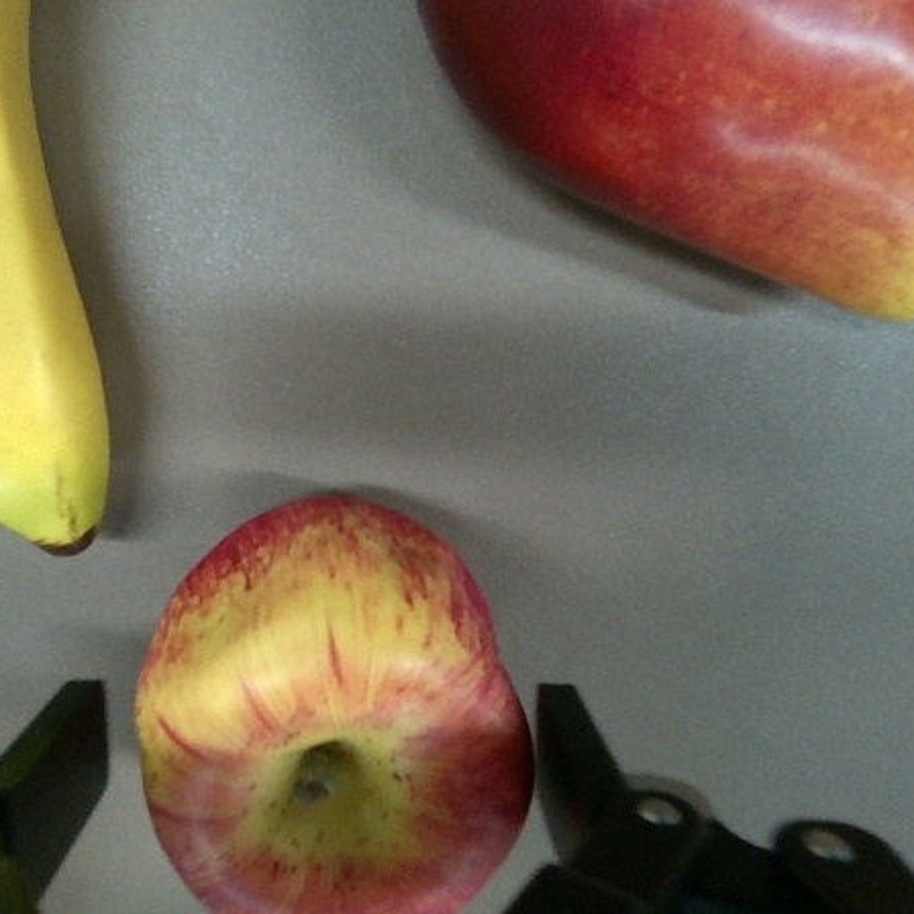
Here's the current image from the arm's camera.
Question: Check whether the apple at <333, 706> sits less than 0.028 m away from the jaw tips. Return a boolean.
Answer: False

